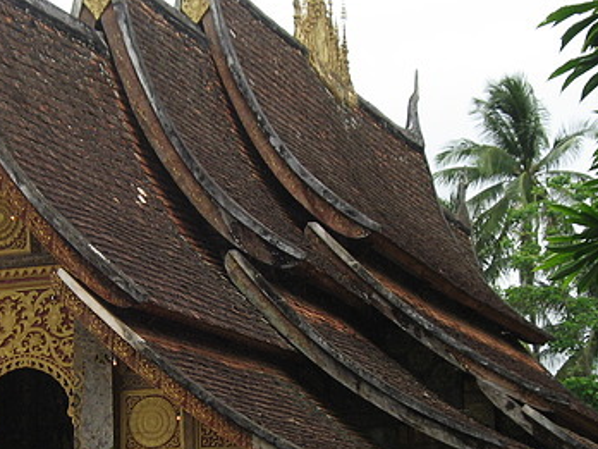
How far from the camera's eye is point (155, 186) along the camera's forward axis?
14.2m

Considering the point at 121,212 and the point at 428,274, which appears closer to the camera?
the point at 121,212

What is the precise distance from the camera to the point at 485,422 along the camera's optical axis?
16.1 metres

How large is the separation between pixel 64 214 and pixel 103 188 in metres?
1.18

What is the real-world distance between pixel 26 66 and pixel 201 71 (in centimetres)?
365

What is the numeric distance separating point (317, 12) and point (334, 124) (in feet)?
6.00

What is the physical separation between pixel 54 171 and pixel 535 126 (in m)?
29.7

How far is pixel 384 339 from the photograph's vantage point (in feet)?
52.6

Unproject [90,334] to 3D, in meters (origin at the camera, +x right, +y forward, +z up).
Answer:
(-1.42, 12.14, -0.75)

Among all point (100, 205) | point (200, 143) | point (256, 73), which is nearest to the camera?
point (100, 205)

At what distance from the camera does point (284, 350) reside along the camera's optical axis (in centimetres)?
1329

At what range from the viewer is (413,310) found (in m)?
15.3

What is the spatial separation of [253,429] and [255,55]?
7.98 meters

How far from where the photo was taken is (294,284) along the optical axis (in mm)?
14861

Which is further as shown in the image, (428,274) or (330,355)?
(428,274)

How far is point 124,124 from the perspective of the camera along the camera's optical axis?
14592mm

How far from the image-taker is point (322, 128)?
19.1 meters

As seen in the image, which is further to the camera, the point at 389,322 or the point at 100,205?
the point at 389,322

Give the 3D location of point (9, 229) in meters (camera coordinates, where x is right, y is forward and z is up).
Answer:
(-2.06, 12.63, -0.04)

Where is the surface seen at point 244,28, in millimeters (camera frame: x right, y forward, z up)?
(-568, 18811, 2055)

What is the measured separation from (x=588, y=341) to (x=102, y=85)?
64.3 feet

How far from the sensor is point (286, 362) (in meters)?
13.6

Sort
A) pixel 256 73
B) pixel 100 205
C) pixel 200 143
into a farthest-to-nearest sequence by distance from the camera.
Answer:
pixel 256 73 → pixel 200 143 → pixel 100 205
